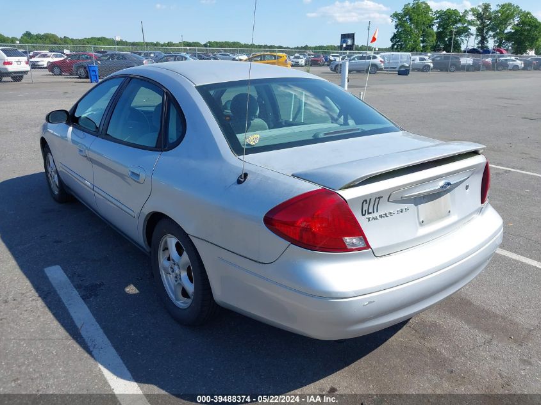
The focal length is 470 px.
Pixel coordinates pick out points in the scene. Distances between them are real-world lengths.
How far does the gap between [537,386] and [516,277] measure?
138 cm

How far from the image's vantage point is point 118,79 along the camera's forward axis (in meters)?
4.01

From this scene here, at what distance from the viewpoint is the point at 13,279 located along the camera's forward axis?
369 cm

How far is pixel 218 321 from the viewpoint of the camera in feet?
10.2

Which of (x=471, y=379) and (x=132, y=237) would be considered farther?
(x=132, y=237)

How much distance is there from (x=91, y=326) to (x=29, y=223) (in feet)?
7.56

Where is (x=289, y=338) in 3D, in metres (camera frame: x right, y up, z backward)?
(0.12, -0.87, -3.00)

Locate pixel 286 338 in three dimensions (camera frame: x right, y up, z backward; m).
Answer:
(0.10, -0.87, -2.99)

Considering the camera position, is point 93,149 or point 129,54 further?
point 129,54

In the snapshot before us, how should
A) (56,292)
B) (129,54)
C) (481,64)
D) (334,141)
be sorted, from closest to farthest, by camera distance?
1. (334,141)
2. (56,292)
3. (129,54)
4. (481,64)

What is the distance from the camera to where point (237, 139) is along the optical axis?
2812 mm

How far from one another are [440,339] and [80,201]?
3774 millimetres

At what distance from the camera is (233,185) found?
8.23ft

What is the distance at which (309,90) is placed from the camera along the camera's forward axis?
141 inches

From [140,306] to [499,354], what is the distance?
7.75 feet

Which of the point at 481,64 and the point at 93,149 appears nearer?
the point at 93,149

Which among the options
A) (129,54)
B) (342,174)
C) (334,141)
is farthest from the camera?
(129,54)

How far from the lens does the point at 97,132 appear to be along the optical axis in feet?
13.1

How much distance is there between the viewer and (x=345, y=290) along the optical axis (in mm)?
2158

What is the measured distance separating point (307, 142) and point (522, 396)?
1843 millimetres

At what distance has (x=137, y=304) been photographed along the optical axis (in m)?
3.34

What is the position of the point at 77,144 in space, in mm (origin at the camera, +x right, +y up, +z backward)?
(-1761, 533, -4264)

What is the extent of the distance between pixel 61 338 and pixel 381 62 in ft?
128
